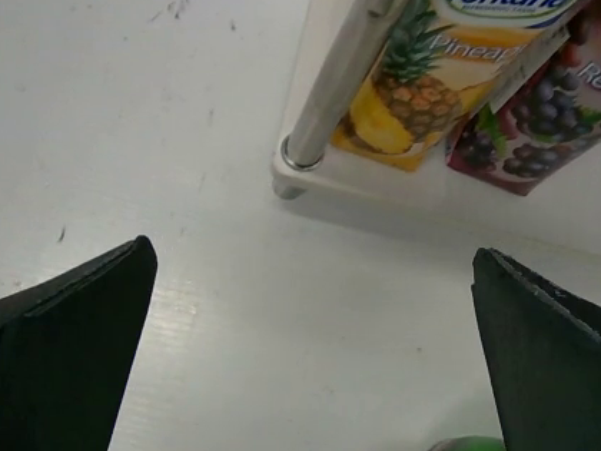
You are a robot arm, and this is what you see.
[INFO] the point at (450, 251) depth estimate: 462 millimeters
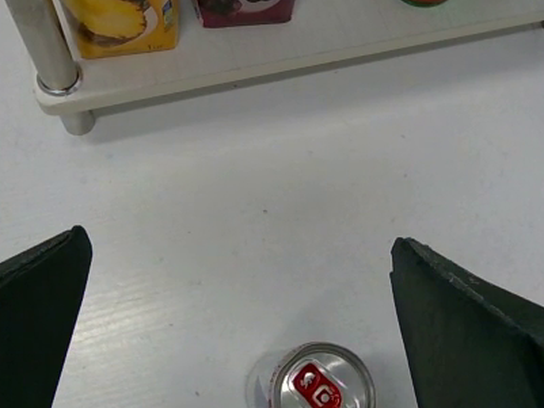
[INFO] the point at (158, 296) depth estimate: 386 millimeters
